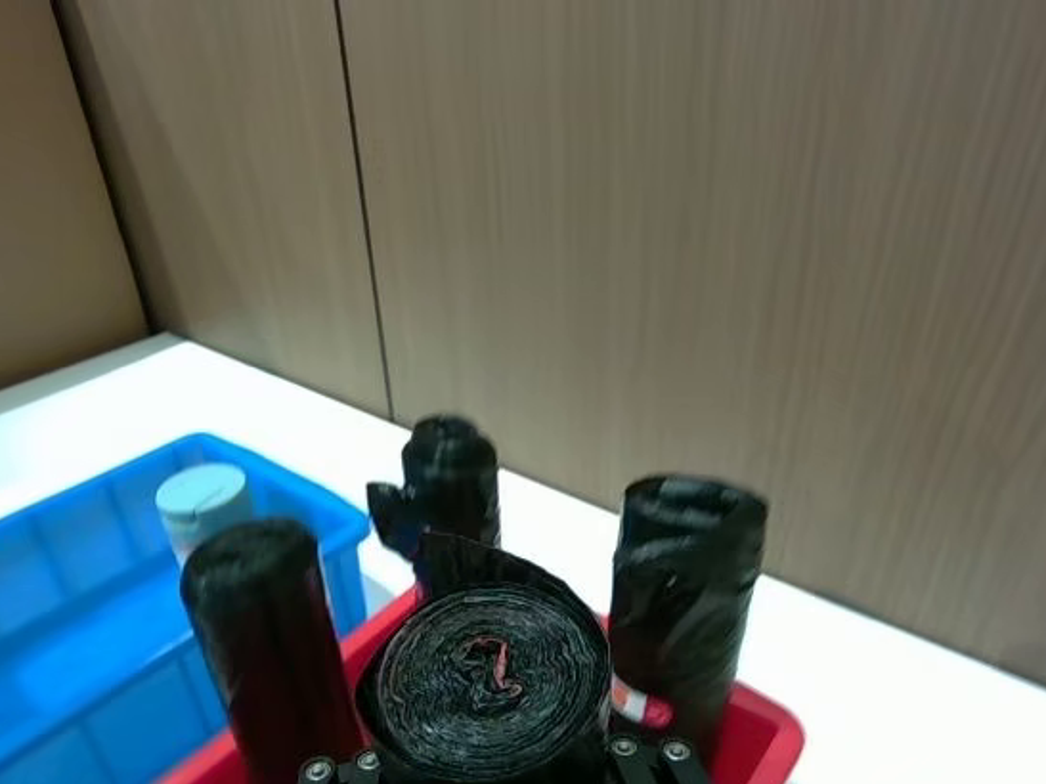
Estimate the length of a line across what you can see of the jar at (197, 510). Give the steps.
Real size ≈ 4.9 cm
Edges: (163, 524), (250, 490)
Apparent size = sqrt((250 - 163)^2 + (524 - 490)^2) = 93 px
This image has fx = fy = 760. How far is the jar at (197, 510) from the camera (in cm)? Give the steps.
Depth = focal length * real size / apparent size = 760 * 4.9 / 93 = 40.0 cm
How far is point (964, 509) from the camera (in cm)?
34.9
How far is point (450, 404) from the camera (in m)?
0.569
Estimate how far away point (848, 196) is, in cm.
32.4
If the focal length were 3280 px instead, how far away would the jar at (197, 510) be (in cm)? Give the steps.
Depth = focal length * real size / apparent size = 3280 * 4.9 / 93 = 172.8 cm
